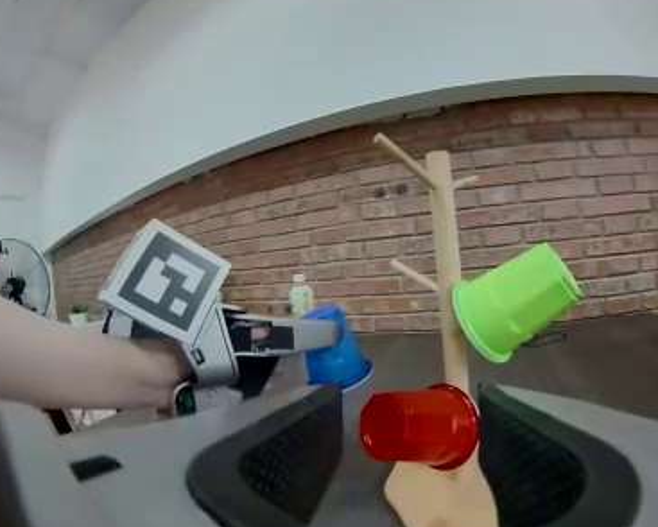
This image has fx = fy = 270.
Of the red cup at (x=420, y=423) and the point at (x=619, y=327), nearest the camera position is the red cup at (x=420, y=423).
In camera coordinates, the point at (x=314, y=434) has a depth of 8.3 centimetres.
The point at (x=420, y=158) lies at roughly 75.0 centimetres from the camera.
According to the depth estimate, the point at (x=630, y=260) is 45.6 centimetres from the camera.
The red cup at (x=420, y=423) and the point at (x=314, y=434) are 11.4 centimetres apart.
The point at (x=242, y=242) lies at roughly 111.1 centimetres from the camera.
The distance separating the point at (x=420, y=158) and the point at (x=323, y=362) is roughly 70.2 centimetres.
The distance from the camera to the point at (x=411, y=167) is 19.3 centimetres.
